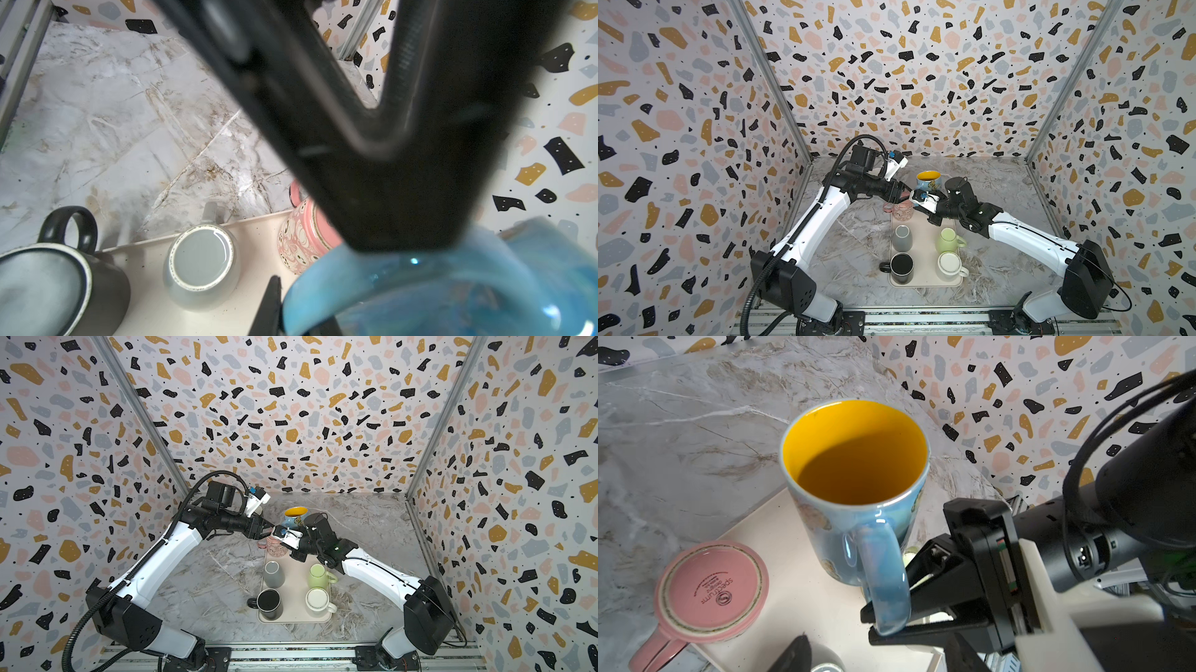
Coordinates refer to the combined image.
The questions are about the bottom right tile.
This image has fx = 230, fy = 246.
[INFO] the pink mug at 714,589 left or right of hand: left
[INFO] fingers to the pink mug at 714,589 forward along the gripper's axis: 9.9 cm
